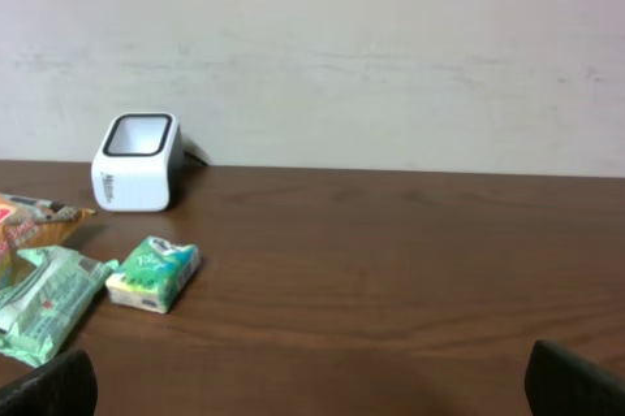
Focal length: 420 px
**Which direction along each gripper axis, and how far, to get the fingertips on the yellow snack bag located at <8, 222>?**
left by 25.7 centimetres; down by 7.2 centimetres; forward by 26.0 centimetres

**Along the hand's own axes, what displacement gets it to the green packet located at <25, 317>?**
left by 20.0 centimetres; down by 10.9 centimetres; forward by 17.4 centimetres

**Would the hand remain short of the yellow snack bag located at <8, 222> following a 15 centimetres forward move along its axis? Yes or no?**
yes

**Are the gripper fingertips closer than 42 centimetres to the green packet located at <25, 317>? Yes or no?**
yes

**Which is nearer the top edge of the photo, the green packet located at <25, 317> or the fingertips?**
the green packet located at <25, 317>

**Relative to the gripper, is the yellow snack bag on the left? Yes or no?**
yes

